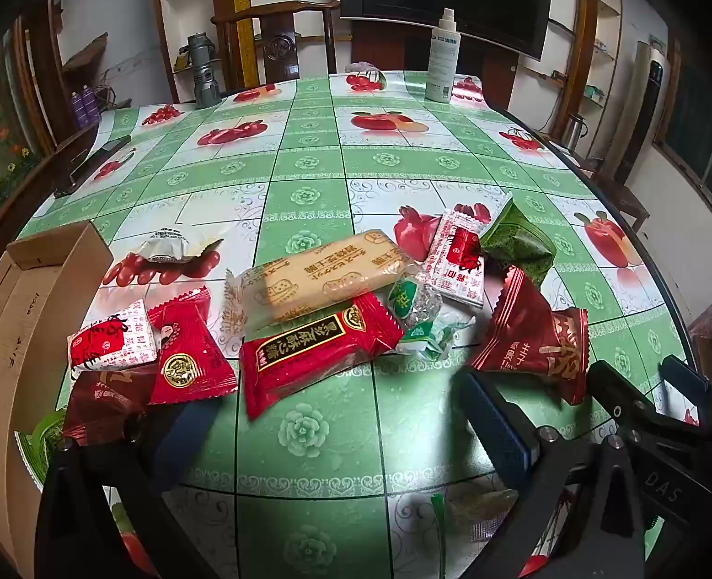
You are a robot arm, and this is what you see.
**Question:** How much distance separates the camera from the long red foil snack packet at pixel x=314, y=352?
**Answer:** Approximately 10.3 cm.

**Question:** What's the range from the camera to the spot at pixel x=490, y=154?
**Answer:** Approximately 25.6 cm.

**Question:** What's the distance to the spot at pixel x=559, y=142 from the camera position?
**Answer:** Approximately 147.7 cm.

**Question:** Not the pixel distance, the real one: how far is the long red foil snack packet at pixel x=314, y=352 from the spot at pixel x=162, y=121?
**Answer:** Approximately 53.8 cm.

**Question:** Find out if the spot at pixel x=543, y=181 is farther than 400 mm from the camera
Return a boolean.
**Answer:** False

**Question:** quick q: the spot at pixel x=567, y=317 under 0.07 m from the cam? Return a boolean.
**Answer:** False

